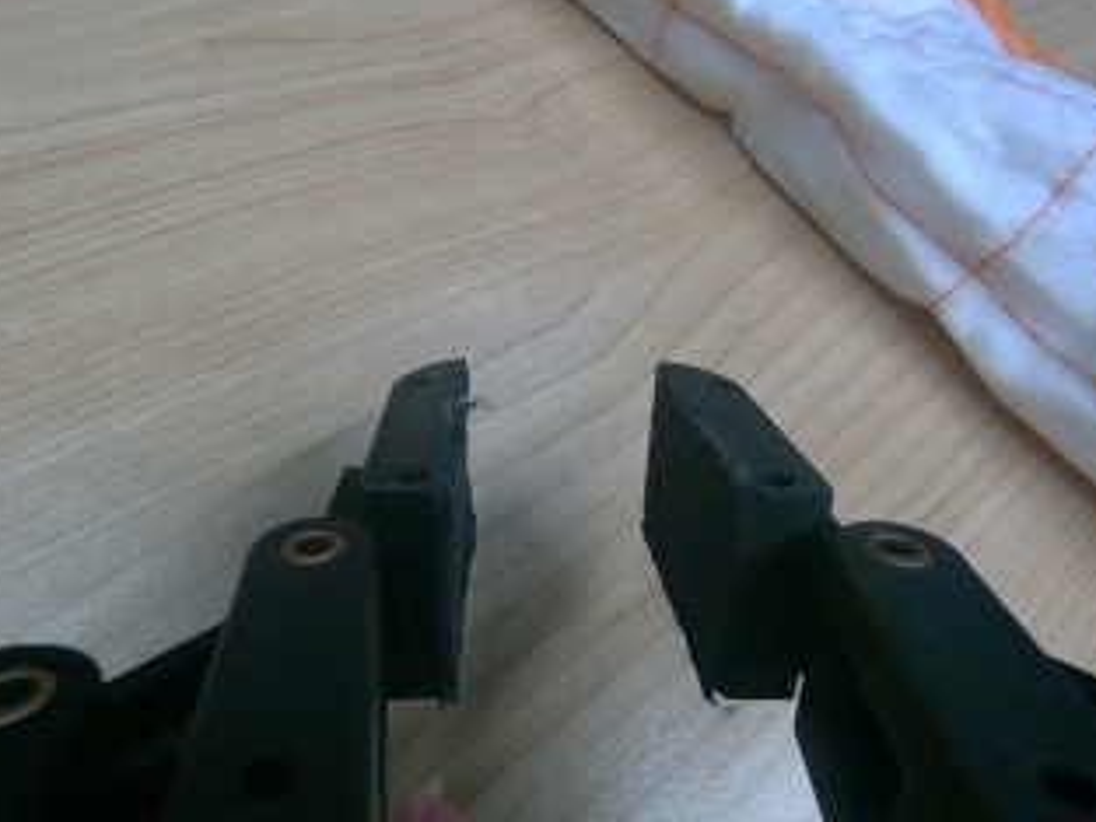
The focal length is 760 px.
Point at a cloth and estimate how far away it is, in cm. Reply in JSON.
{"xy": [1017, 197], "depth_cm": 14.9}
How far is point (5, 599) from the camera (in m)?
0.10
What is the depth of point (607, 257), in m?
0.16
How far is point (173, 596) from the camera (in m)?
0.11
